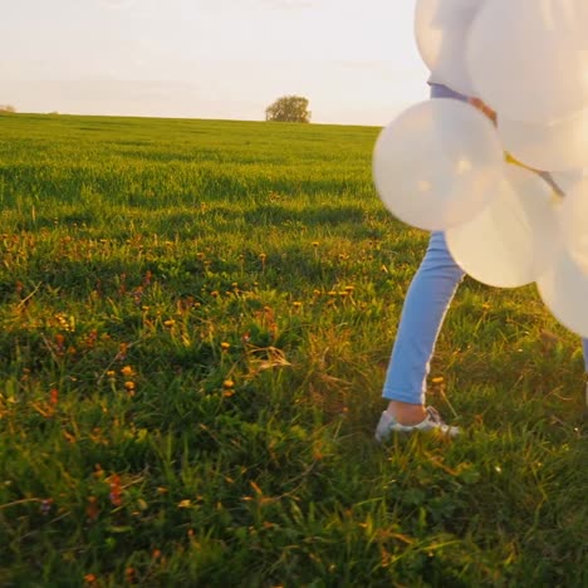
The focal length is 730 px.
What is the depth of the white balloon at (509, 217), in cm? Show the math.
Edge pixels: (555, 181), (470, 277)
True size: about 32.9 cm
Size in the image = sqrt((555 - 470)^2 + (277 - 181)^2) = 128 px
Depth = focal length * true size / size in the image = 730 * 32.9 / 128 = 187.6 cm
